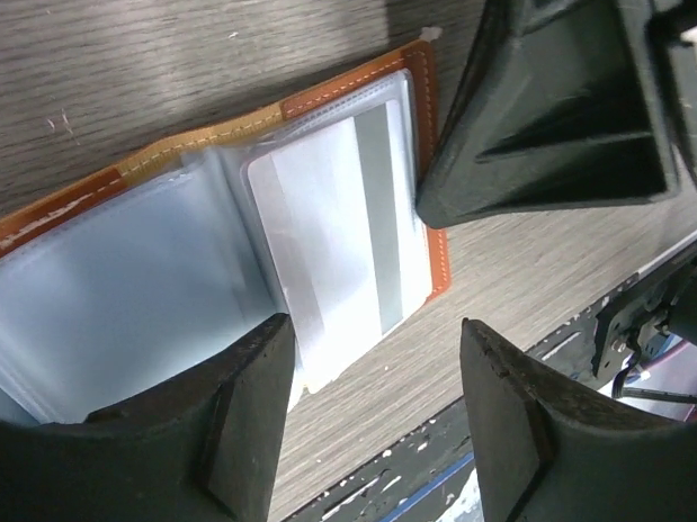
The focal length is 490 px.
* **point 170,18 distance to camera:** 4.5 inches
* **point 561,286 distance from lens:** 10.9 inches
* **depth of point 416,511:** 11.6 inches
